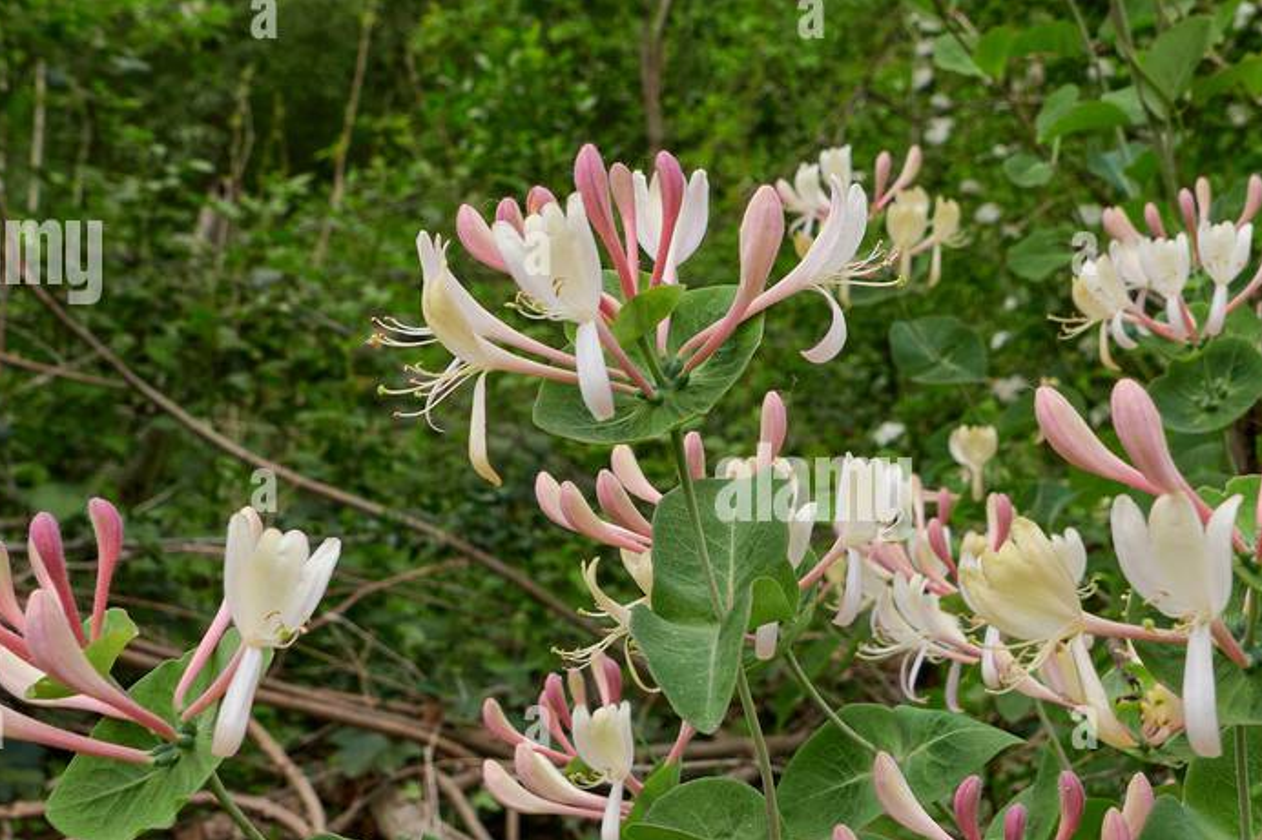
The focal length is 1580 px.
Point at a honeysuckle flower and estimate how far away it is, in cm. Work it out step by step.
Position in the image: (584, 299)
Opposite edges: (376, 338), (868, 214)
Apparent size = sqrt((868 - 376)^2 + (338 - 214)^2) = 507 px
True size: about 9.2 cm
Distance = focal length * true size / apparent size = 1580 * 9.2 / 507 = 28.7 cm
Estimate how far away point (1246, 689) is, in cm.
25.9
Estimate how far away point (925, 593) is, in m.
0.34
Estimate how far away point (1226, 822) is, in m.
0.29
